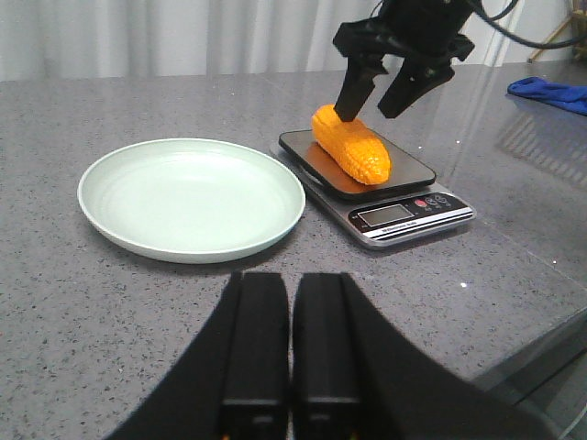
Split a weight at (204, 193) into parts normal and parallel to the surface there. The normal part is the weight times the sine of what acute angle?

89°

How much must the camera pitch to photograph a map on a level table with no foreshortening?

57°

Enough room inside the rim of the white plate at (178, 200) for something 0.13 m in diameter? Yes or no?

yes

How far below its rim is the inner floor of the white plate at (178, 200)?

0.02 m

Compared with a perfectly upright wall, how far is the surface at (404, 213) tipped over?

88°

